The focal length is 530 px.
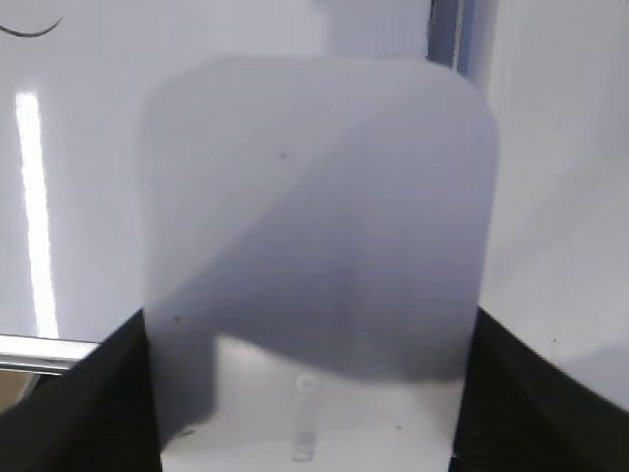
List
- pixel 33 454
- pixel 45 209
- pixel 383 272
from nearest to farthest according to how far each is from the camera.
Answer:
pixel 33 454, pixel 383 272, pixel 45 209

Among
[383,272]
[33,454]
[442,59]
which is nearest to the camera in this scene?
[33,454]

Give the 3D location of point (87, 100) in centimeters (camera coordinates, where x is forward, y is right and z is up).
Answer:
(25.6, -11.0, 6.6)

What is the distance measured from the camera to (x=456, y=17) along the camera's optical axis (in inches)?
9.13

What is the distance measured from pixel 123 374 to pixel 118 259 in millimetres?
194

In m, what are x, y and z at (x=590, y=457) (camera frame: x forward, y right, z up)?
(0.067, 0.034, -0.028)

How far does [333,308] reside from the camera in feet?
0.359

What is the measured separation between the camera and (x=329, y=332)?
11.1 cm

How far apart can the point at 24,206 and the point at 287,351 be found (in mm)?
220

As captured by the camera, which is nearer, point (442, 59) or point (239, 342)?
point (239, 342)

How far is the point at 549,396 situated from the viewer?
84 millimetres

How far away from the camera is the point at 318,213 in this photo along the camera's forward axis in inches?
4.09

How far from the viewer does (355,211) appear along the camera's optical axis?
10.4 cm

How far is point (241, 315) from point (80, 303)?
0.209 m

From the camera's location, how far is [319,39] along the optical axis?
0.785 ft

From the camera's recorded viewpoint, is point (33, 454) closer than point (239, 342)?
Yes

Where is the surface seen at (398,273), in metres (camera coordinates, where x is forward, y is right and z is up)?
(0.108, 0.017, -0.008)

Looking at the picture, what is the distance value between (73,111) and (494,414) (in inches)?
9.41

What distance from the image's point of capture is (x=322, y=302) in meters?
0.109

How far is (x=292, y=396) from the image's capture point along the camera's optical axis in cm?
11.7

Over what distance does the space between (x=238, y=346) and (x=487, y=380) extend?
50 mm

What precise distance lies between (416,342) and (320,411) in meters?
0.026

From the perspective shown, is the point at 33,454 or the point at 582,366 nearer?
the point at 33,454
